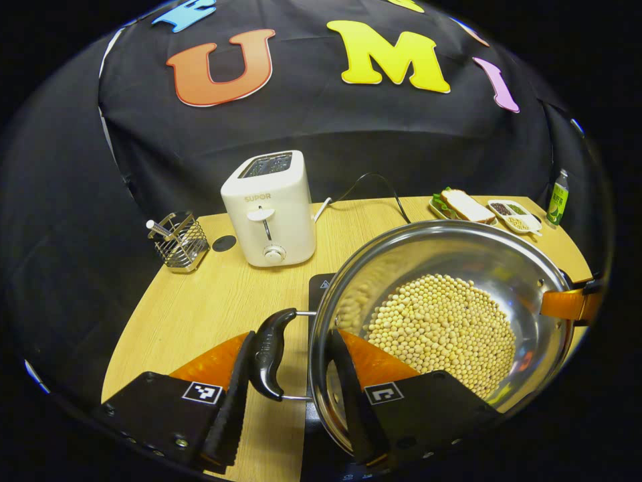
### Length of the straight line joining the white toaster near 272,207 and the surface at 320,316?
7.1 inches

### So how far away from us is the surface at 166,302 in this picture?
11.0 inches

### Could you tell me how far apart the surface at 166,302 and the steel pot near 477,248 really are?
18.0 inches

### How far is it from the surface at 185,323 over to the surface at 173,269?
5.4 inches

### Please tell me the depth of the white toaster near 272,207 as seen from the camera.
10.4 inches

### What's the range from the camera to the surface at 185,323?
9.7 inches

### Report the depth value at the surface at 320,316.
5.2 inches

